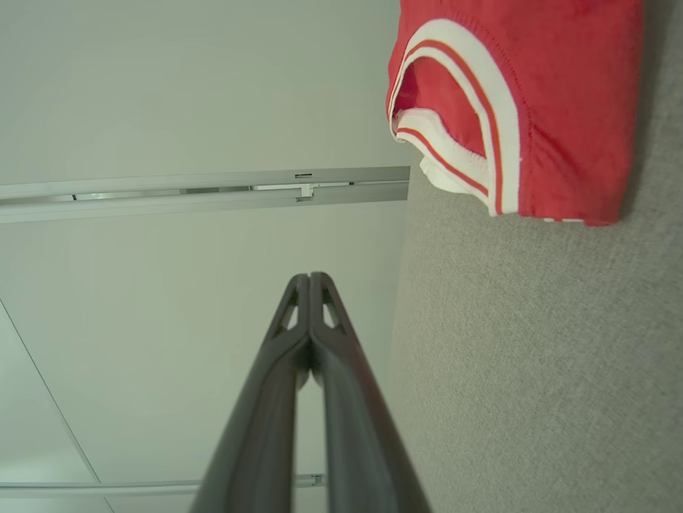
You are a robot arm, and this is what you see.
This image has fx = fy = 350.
Is it the case that pixel (492, 133) is closer to the camera than pixel (157, 484)?
=> yes
From where the camera is, is pixel (457, 307) the more distant one compared to pixel (560, 291)?
=> yes
For this image, determine the depth of pixel (447, 301).
=> 0.270 meters
